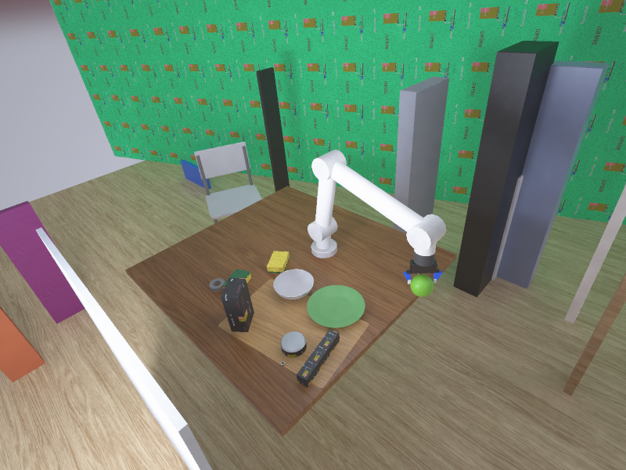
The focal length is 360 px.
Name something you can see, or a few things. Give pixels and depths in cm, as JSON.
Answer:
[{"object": "box", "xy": [238, 305], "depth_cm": 120.9}, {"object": "sponge", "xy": [278, 262], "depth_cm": 154.5}]

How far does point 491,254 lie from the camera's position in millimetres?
2354

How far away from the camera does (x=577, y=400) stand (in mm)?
1869

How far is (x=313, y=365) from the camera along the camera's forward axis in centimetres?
110.5

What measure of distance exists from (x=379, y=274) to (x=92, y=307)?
1.004 meters

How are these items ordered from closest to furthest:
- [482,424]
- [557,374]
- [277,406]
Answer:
[277,406]
[482,424]
[557,374]

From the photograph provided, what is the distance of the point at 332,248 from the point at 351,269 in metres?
0.134

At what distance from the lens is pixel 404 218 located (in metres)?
1.186

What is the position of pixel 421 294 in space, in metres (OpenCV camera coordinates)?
(0.379, 0.209, 1.262)

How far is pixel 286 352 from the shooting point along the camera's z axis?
1.174 metres

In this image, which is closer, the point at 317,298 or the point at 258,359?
the point at 258,359

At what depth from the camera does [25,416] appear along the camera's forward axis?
6.756 ft

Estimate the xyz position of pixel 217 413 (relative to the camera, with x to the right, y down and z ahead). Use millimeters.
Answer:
(-524, 978, 1974)

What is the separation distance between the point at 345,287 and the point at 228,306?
0.453 meters

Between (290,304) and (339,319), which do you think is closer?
(339,319)

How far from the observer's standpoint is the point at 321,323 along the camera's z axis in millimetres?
1270

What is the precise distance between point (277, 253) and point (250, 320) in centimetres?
36.9

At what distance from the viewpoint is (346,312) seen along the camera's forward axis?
131.9 centimetres
